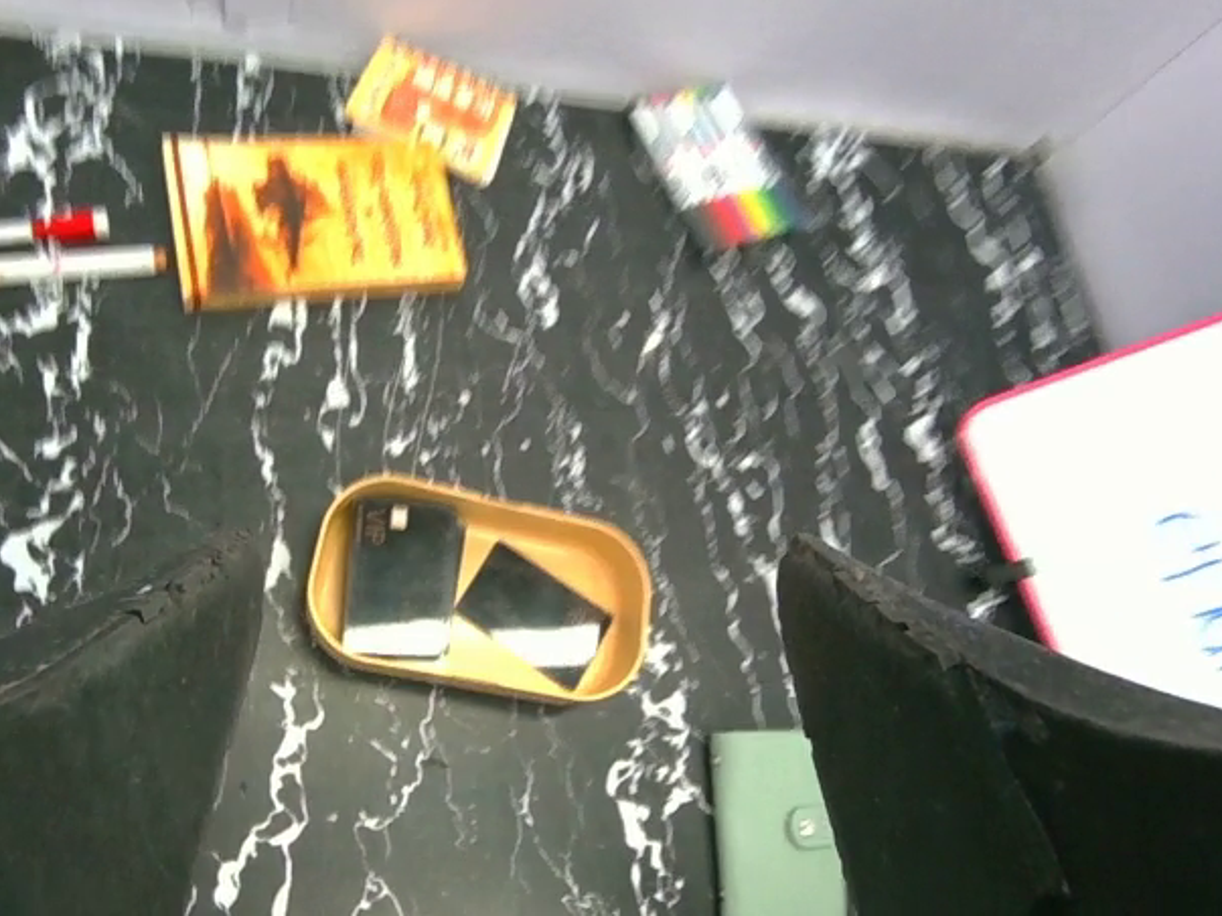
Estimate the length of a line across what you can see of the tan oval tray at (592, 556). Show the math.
Real size ≈ 19.1 cm
Edge pixels: (315, 560), (646, 621)
Size in the image = √((646 - 315)² + (621 - 560)²) = 337 px
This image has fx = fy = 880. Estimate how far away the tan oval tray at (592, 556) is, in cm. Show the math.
Depth = focal length · real size / size in the image = 880 · 19.1 / 337 = 49.9 cm
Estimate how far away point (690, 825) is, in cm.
51.0
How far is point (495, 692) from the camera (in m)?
0.490
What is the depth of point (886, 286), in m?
0.718
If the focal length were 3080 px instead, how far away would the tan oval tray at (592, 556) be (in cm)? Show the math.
Depth = focal length · real size / size in the image = 3080 · 19.1 / 337 = 174.6 cm
